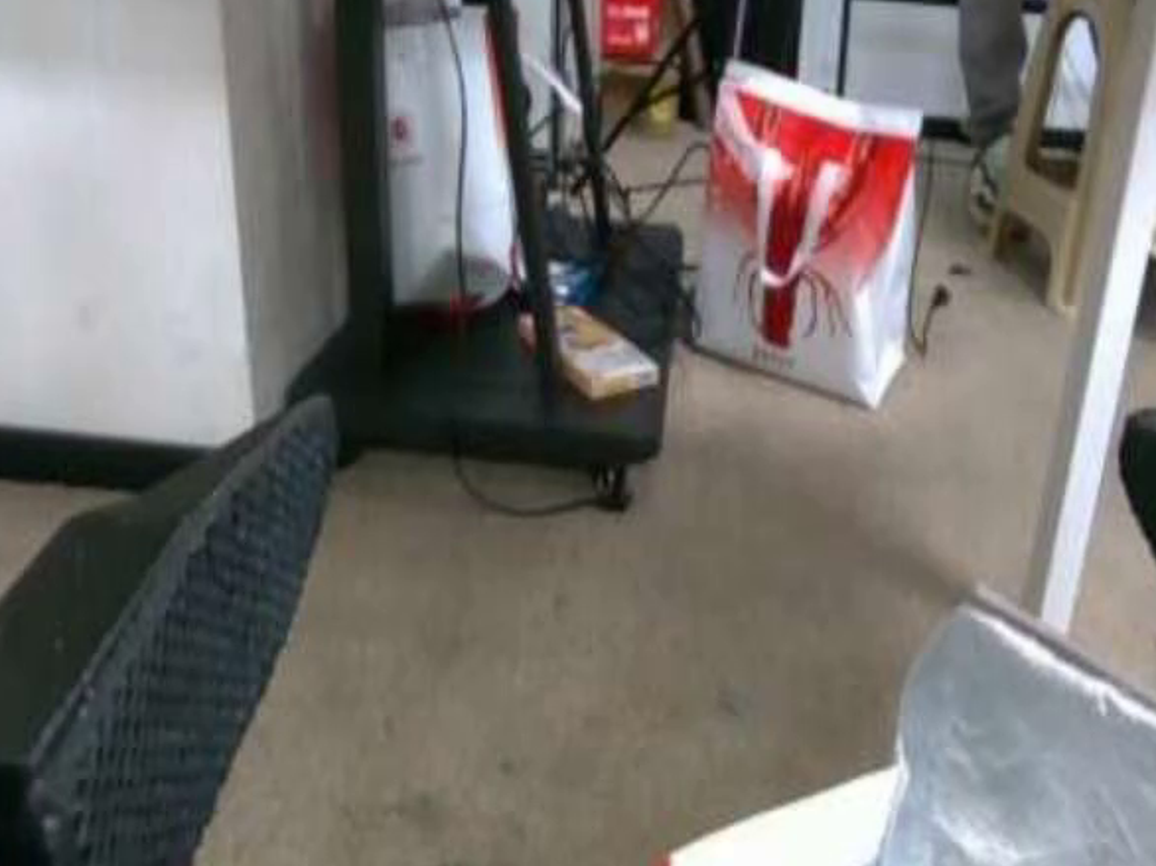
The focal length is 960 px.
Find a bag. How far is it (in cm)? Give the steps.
Pixel: (807, 263)
Edges: (705, 226), (912, 244)
Size in pixels = sqrt((912 - 705)^2 + (244 - 226)^2) = 208 px
Real size: about 28.7 cm
Depth = focal length * real size / size in pixels = 960 * 28.7 / 208 = 132.5 cm
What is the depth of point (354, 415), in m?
1.054
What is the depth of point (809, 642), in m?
0.920
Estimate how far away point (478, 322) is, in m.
1.242
